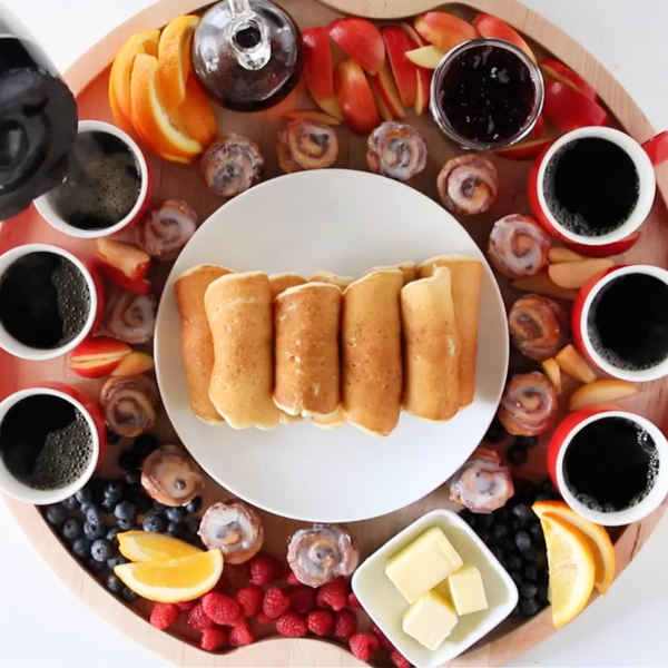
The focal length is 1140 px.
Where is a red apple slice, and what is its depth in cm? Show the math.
Location: (320, 70)
Endpoints: (311, 28), (330, 115)
Apparent span = sqrt((330 - 311)^2 + (115 - 28)^2) = 89 px
Actual span: about 6.4 cm
Distance = focal length * actual span / apparent span = 1140 * 6.4 / 89 = 82.0 cm
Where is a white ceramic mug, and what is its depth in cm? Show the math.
Location: (138, 205)
Endpoints: (69, 235), (137, 145)
Apparent span = sqrt((137 - 69)^2 + (235 - 145)^2) = 113 px
Actual span: about 7.9 cm
Distance = focal length * actual span / apparent span = 1140 * 7.9 / 113 = 79.7 cm
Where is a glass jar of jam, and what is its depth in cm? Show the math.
Location: (487, 95)
Endpoints: (433, 117), (540, 72)
Apparent span = sqrt((540 - 433)^2 + (117 - 72)^2) = 116 px
Actual span: about 8.2 cm
Distance = focal length * actual span / apparent span = 1140 * 8.2 / 116 = 80.6 cm
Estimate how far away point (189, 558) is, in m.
0.838
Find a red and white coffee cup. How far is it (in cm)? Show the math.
Location: (641, 206)
Endpoints: (542, 225), (667, 147)
Apparent span = sqrt((667 - 542)^2 + (225 - 147)^2) = 147 px
Actual span: about 10.3 cm
Distance = focal length * actual span / apparent span = 1140 * 10.3 / 147 = 79.9 cm
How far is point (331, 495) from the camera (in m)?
0.831
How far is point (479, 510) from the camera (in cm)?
83.2
